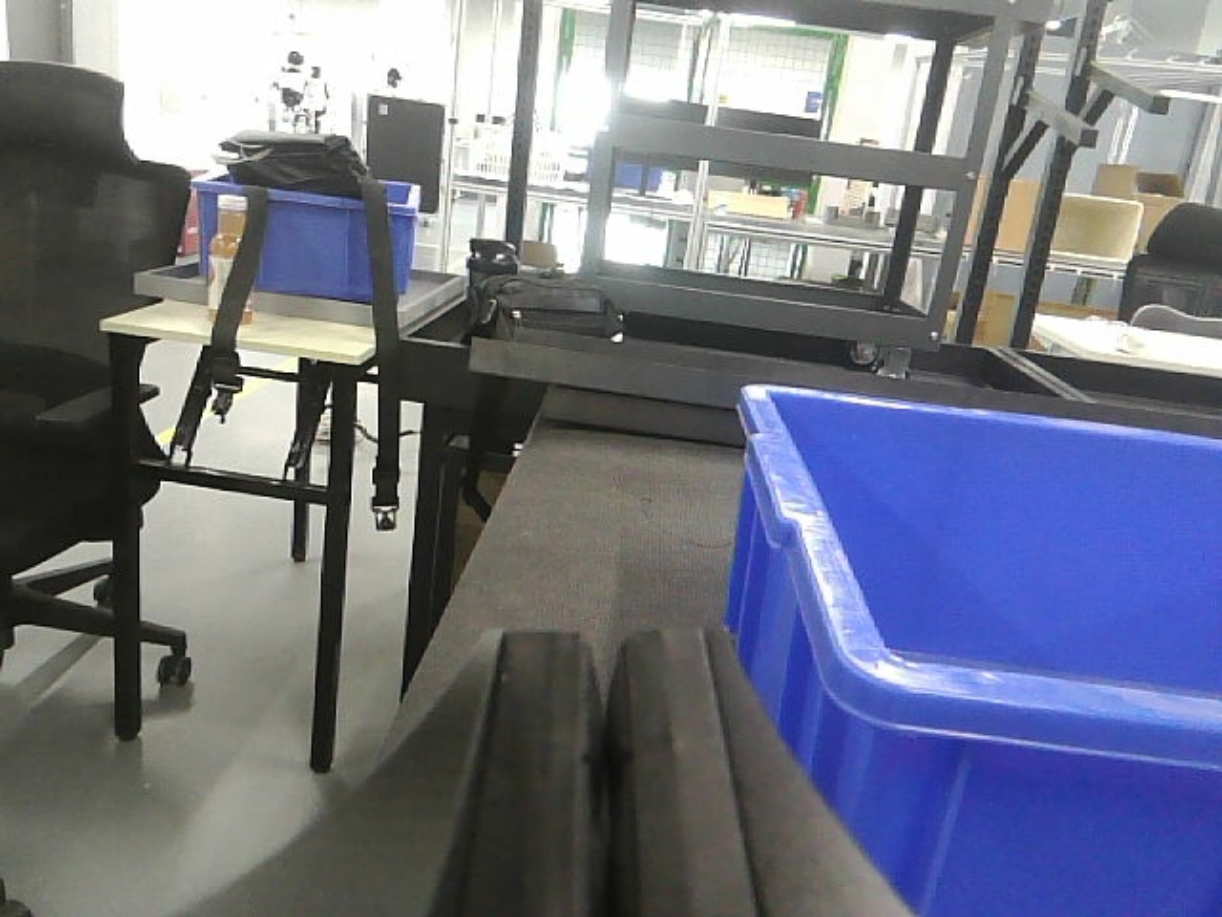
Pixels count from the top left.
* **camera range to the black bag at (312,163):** 145 centimetres
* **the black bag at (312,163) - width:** 8 centimetres
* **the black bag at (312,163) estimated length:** 21 centimetres
